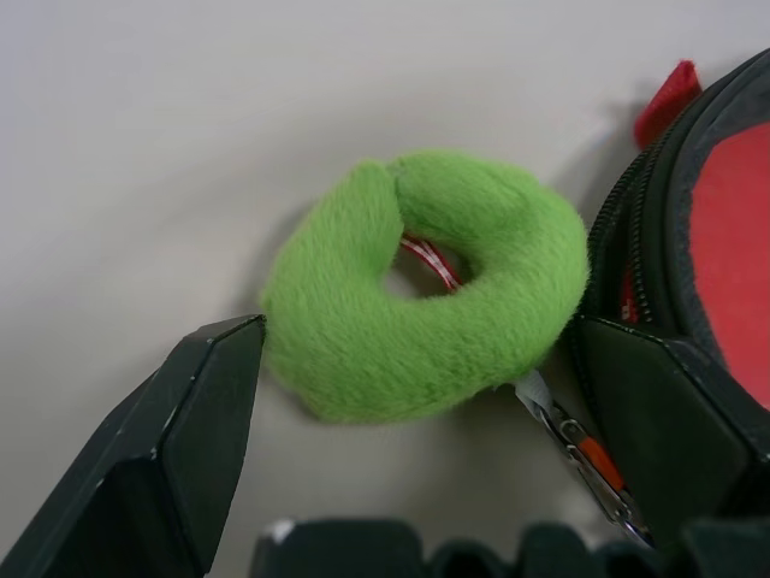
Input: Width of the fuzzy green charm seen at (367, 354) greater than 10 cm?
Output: Nope
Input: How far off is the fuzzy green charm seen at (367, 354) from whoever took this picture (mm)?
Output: 87 mm.
